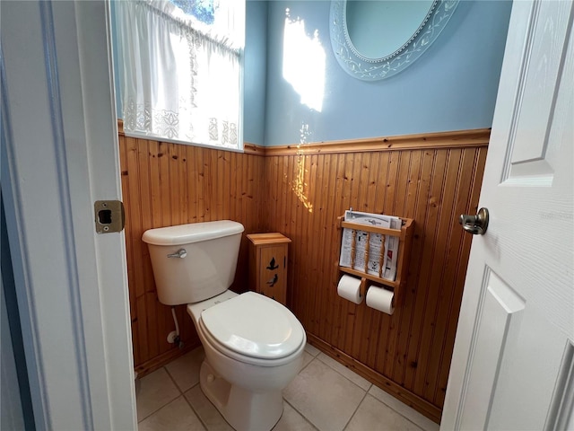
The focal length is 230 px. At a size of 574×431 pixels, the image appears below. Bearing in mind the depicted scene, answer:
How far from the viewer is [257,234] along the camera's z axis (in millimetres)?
1535

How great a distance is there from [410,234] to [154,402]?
56.9 inches

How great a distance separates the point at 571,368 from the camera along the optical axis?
10.4 inches

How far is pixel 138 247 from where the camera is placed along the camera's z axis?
1122mm

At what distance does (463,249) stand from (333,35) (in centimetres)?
119

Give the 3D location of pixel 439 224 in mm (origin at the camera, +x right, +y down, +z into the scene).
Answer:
(649, 40, 961)

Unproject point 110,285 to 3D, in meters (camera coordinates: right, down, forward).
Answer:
(-0.30, 0.12, 0.39)

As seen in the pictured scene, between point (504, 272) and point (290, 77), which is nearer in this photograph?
point (504, 272)

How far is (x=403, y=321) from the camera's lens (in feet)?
3.64

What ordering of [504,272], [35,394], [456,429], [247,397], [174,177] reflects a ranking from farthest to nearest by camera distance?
[174,177], [247,397], [456,429], [504,272], [35,394]

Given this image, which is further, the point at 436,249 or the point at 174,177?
the point at 174,177

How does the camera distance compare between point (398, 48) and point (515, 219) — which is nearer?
point (515, 219)

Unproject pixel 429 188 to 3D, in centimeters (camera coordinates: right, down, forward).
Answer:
(61, -12, 97)

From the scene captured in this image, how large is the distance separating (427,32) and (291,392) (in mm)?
1757

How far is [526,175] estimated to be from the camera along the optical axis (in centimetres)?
42

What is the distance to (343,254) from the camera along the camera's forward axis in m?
1.17

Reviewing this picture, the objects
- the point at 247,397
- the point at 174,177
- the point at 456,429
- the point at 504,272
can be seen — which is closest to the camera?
the point at 504,272

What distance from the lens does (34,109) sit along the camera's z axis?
296 mm

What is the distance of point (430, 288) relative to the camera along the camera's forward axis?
102 cm

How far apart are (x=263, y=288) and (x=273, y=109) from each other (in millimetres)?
1156

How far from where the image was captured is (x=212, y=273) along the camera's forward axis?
1202mm

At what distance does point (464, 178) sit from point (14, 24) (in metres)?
1.20

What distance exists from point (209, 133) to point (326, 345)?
1450mm
